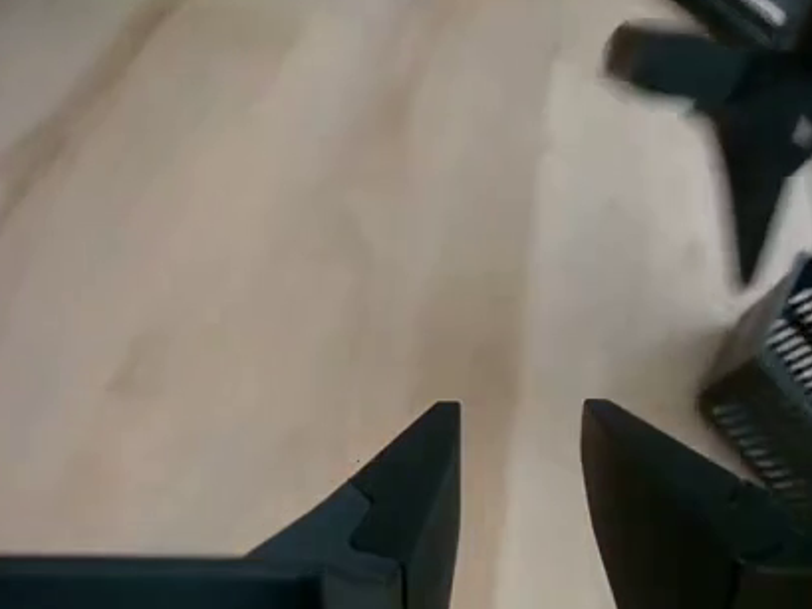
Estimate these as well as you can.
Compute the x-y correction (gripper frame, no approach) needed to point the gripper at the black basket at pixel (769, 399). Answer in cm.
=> Right by 12.6 cm and down by 7.7 cm.
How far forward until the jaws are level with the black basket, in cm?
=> ~15.4 cm.
